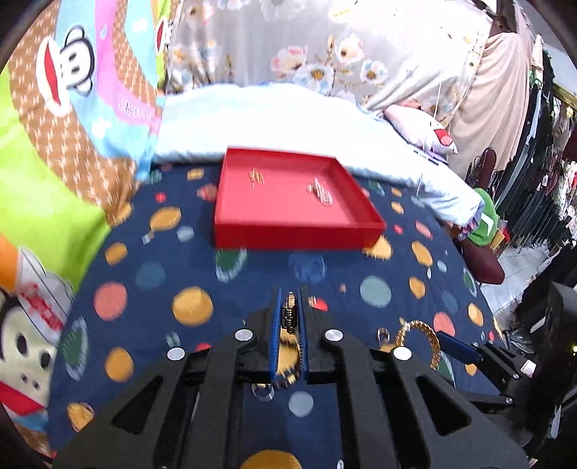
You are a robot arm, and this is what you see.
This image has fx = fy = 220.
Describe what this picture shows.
A black gripper reaches over a dark cloth with colourful dots, where a red box and small items lie, with bedding and floral curtains behind and clothes hanging at the right.
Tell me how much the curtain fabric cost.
I can't tell what the fabric cost from a photo.
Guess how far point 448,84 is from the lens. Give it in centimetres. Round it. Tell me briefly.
About 82cm.
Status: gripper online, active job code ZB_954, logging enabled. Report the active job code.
ZB_954
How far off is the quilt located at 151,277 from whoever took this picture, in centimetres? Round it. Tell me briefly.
Looks like 23cm.
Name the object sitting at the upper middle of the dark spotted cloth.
It is a shallow red box or tray with a few small items in it.
